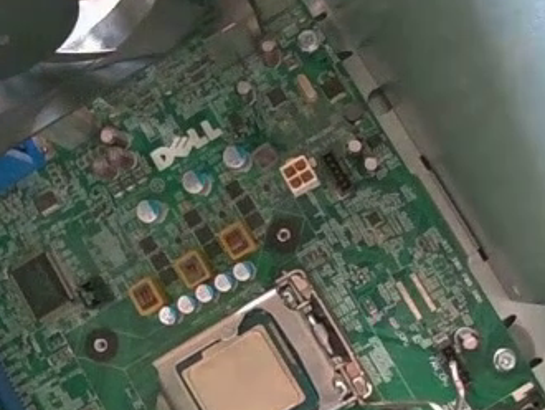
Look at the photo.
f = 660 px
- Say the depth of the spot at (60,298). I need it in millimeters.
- The spot at (60,298) sits about 236 mm away.
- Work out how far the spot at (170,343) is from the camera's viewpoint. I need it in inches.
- About 9.1 in.
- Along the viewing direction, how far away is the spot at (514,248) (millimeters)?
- Looks like 192 mm.
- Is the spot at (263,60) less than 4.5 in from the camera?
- No
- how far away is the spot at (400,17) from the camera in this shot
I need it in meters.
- 0.173 m or so.
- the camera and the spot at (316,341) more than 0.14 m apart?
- Yes
